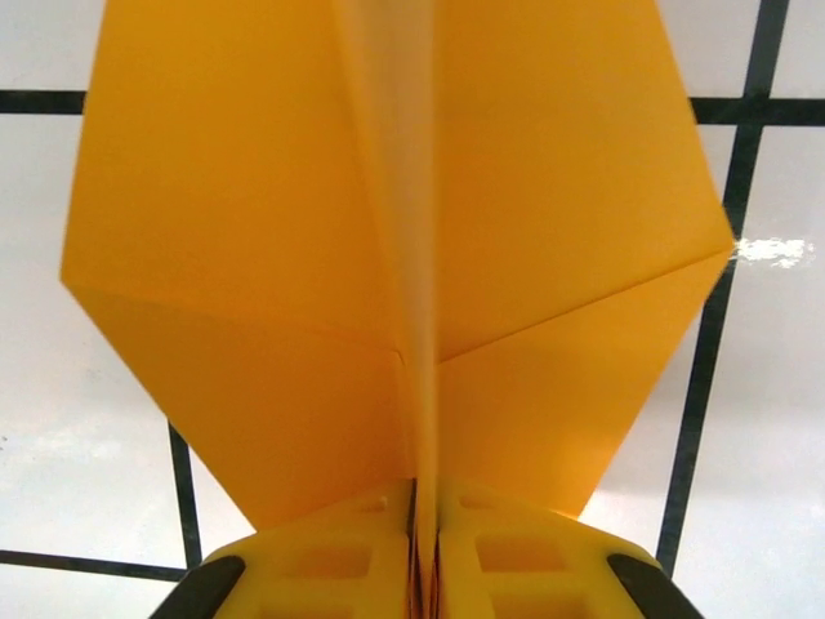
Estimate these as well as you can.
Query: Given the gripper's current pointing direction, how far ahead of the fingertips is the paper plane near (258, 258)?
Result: 1.7 cm
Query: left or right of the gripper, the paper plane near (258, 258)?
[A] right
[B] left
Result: [B]
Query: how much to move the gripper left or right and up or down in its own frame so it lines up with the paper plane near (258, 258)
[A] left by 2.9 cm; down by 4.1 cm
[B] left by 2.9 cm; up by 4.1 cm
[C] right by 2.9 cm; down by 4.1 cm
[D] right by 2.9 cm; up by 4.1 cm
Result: [B]
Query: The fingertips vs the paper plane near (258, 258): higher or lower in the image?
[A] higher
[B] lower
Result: [B]
